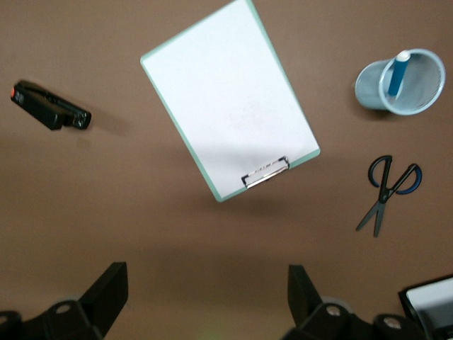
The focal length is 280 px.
> Could you work out the full three-part move from my fingertips to the blue marker @ (x=396, y=74)?
[1] left 26 centimetres, up 17 centimetres and forward 25 centimetres
[2] left 26 centimetres, down 17 centimetres and forward 25 centimetres
[3] right 26 centimetres, down 17 centimetres and forward 25 centimetres
[4] right 26 centimetres, up 17 centimetres and forward 25 centimetres
4
